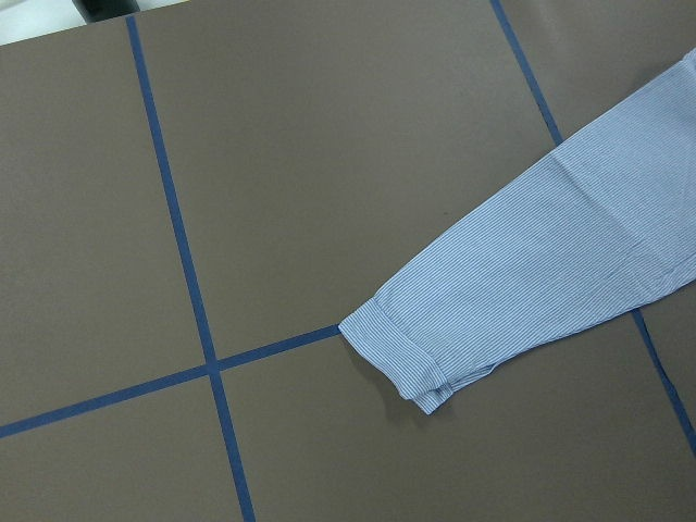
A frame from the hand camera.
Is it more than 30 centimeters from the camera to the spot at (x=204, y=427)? yes
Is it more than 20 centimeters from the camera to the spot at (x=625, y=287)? yes
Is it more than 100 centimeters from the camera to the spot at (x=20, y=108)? no
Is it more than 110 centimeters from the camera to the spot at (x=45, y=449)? no
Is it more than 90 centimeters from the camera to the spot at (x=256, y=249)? no
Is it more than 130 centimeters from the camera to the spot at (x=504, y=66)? no
